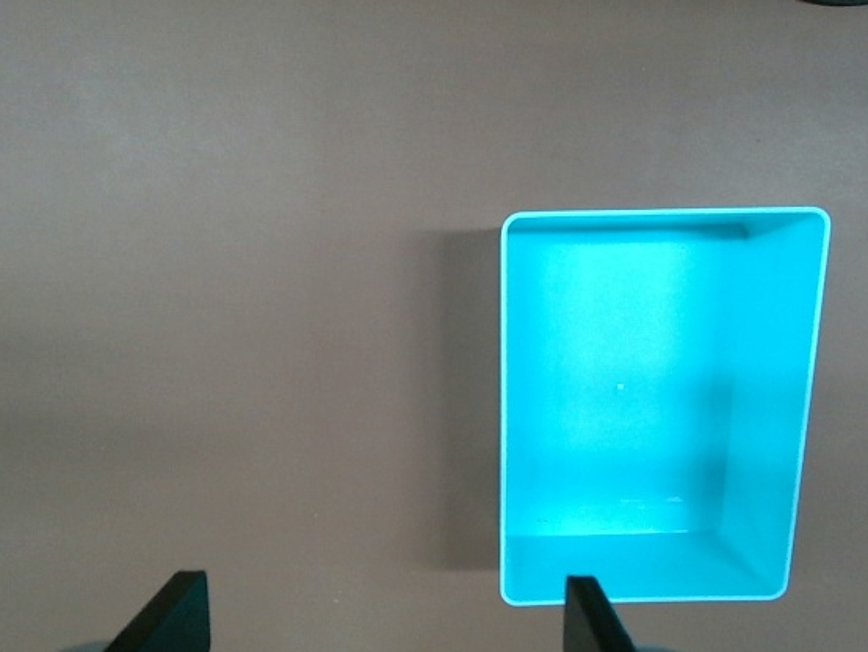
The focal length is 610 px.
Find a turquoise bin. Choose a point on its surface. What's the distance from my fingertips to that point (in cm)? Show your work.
Where the fingertips would meet: pixel (393, 588), depth ≈ 16.4 cm
Turquoise bin: pixel (660, 329), depth ≈ 55.7 cm
Ahead = object depth - fingertip depth = 55.7 - 16.4 = 39.3 cm
Right of the fingertips ≈ 22.0 cm
Down from the fingertips ≈ -9.4 cm
Distance = √(ahead² + right² + down²) = √(39.3² + 22.0² + (-9.4)²) = 46.0 cm
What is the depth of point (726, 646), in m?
0.626
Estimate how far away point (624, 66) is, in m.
0.513
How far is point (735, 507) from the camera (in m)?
0.564
